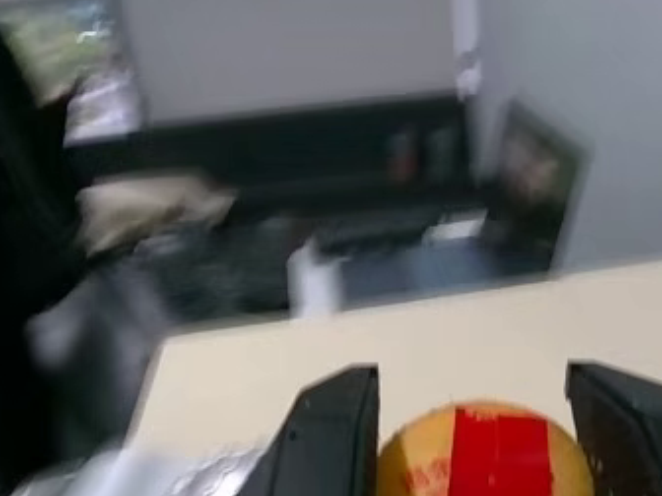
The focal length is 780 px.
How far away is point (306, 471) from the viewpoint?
0.237 feet

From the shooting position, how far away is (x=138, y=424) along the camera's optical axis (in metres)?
0.586

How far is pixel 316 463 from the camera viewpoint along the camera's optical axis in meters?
0.073

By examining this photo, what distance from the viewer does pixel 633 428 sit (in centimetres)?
7.6

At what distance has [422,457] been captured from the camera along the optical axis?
8.5cm

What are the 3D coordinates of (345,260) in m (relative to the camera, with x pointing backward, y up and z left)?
(-1.018, -0.018, -0.021)

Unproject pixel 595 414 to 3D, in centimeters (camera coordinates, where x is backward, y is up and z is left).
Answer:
(-8.6, -1.9, -3.1)

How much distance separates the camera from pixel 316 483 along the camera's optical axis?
7.1 centimetres

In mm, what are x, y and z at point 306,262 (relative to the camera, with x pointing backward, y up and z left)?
(-1029, -21, 30)

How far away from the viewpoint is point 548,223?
865 mm

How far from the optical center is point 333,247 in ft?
3.412

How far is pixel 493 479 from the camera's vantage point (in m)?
0.081
